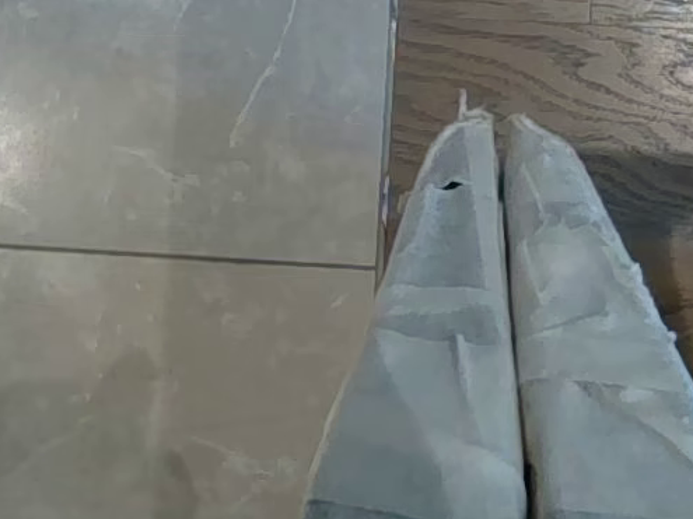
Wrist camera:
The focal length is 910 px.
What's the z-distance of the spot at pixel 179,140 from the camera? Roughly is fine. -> Maybe 612 mm.
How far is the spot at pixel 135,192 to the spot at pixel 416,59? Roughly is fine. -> Looks like 210 mm.
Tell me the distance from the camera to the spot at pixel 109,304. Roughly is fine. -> That's 626 mm.
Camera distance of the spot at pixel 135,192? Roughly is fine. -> Close to 618 mm.
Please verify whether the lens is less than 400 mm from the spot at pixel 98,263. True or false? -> false
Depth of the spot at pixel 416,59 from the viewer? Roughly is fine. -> It's about 593 mm away.
